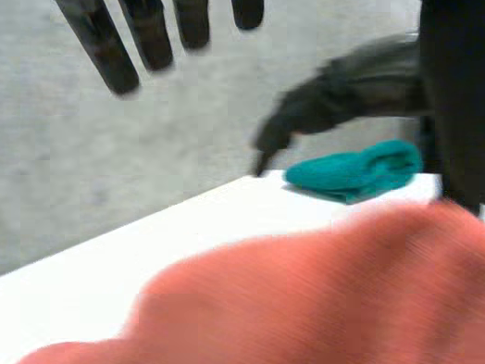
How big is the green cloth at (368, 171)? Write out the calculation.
Actual size ≈ 24.0 cm
Endpoints: (297, 189), (421, 158)
Size in pixels = √((421 - 297)² + (189 - 158)²) = 128 px
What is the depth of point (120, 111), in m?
0.72
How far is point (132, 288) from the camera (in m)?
0.45
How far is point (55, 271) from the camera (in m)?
0.55
